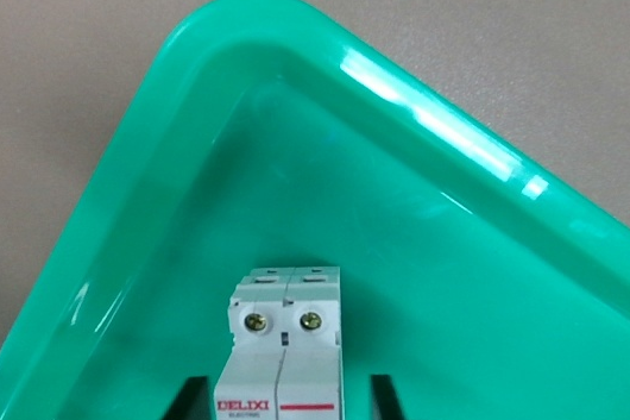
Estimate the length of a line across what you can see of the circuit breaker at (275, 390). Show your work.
Real size ≈ 3.7 cm
Endpoints: (214, 392), (341, 389)
Apparent size = √((341 − 214)² + (392 − 389)²) = 127 px
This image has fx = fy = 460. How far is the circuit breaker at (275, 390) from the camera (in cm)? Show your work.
Depth = focal length × real size ÷ apparent size = 460 × 3.7 ÷ 127 = 13.4 cm
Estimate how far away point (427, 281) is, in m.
0.182
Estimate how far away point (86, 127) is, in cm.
17.7
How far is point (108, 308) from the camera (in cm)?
18.9
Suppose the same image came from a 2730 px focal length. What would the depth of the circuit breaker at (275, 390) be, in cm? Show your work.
Depth = focal length × real size ÷ apparent size = 2730 × 3.7 ÷ 127 = 79.5 cm
